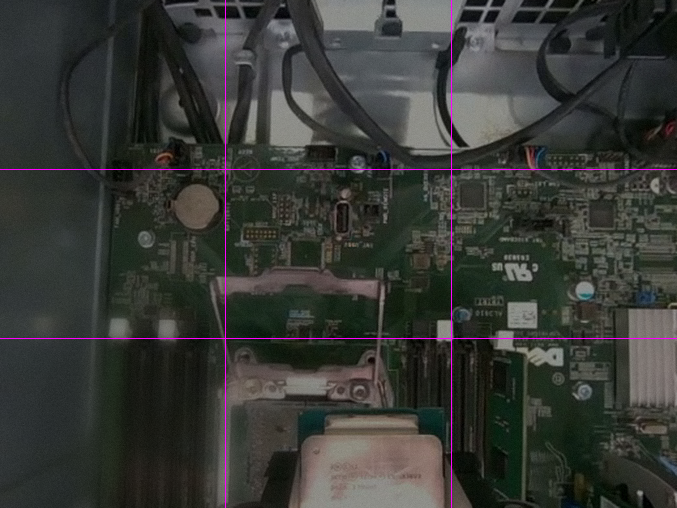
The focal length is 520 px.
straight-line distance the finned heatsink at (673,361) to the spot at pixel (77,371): 24.7 cm
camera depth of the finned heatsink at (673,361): 21.0 cm
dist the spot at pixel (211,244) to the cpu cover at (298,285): 4.3 cm
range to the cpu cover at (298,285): 23.0 cm
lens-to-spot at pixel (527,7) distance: 23.3 cm
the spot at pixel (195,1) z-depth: 23.6 cm
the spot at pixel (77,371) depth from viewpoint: 21.1 cm
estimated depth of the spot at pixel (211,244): 23.3 cm
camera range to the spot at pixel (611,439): 22.0 cm
